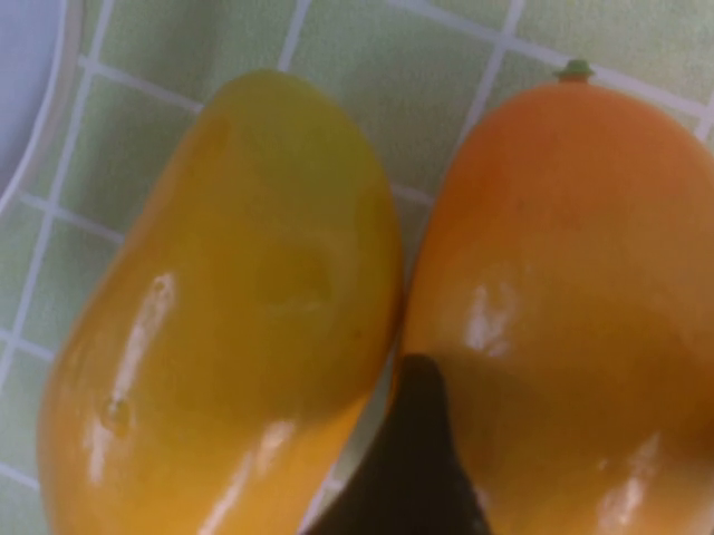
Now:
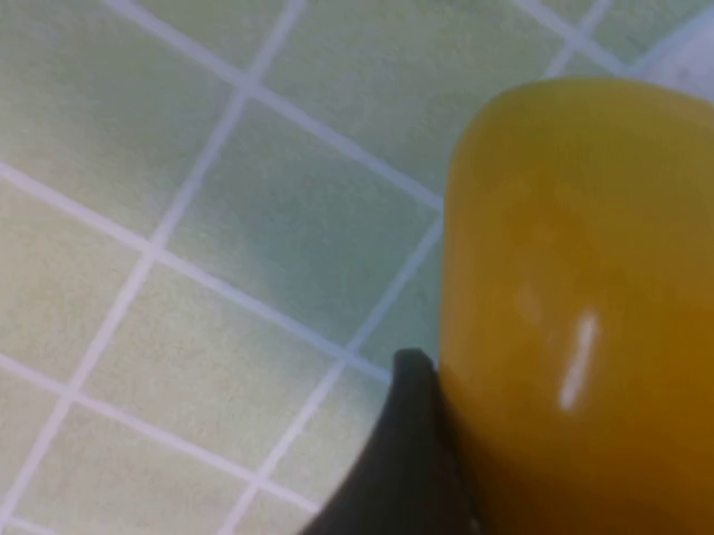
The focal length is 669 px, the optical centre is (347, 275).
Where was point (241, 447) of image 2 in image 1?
out of view
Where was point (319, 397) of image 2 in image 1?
out of view
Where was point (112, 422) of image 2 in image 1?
out of view
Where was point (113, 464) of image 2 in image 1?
out of view
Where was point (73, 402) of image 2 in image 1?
out of view
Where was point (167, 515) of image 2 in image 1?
out of view
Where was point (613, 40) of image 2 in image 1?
out of view
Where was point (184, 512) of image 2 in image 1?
out of view
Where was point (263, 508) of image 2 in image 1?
out of view
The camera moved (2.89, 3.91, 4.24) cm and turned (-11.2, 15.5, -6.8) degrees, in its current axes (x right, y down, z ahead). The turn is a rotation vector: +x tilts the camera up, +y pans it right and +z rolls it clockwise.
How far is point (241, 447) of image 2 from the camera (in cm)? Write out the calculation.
Match in image 1: out of view, so can't triangulate
Depth by eye ≈ 16.3 cm
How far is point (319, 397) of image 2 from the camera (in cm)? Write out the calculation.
Match in image 1: out of view, so can't triangulate
Depth by eye ≈ 16.0 cm
